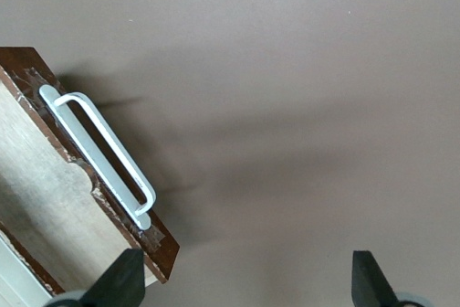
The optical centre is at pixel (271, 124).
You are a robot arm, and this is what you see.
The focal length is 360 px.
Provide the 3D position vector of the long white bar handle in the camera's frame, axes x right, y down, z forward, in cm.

(-24.7, -2.6, 40.5)

